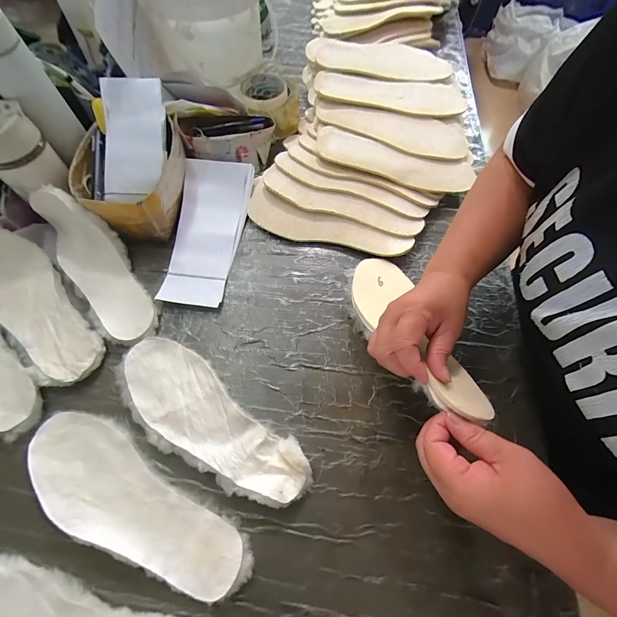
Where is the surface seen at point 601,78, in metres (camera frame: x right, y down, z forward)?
(0.204, -0.160, 0.210)

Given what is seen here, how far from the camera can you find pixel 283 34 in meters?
0.740

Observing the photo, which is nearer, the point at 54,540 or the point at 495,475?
the point at 495,475

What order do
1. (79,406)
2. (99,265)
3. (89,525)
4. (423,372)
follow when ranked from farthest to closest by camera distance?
(99,265) > (79,406) > (89,525) > (423,372)

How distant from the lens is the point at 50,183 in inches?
17.29

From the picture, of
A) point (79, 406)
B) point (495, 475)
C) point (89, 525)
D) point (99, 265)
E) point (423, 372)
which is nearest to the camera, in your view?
point (495, 475)

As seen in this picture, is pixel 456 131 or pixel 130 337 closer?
pixel 130 337

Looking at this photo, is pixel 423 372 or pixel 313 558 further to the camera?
pixel 313 558

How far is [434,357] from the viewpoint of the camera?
0.276 metres

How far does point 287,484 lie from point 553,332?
294 mm

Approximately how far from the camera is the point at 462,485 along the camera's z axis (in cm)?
22.1

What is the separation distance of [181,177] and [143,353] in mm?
281

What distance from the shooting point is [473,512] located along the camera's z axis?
0.700 feet

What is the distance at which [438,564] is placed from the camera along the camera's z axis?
1.025 ft

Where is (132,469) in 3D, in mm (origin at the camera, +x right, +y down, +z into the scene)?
(-195, 179, 336)

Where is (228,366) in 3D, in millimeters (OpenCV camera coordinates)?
(-107, 78, 407)

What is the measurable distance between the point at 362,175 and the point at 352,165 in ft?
0.076

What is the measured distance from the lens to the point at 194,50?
20.79 inches

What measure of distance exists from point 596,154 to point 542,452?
0.304 m

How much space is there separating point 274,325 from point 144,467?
0.739 feet

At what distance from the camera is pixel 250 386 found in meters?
0.396

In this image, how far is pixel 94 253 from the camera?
44.4 cm

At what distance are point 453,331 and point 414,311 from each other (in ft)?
0.150
